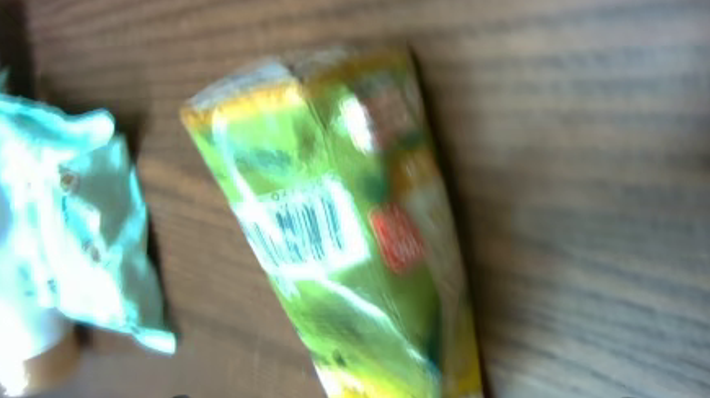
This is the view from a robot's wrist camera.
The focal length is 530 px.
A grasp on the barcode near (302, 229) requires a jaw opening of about 2 centimetres.
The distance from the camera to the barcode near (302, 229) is 12 centimetres.
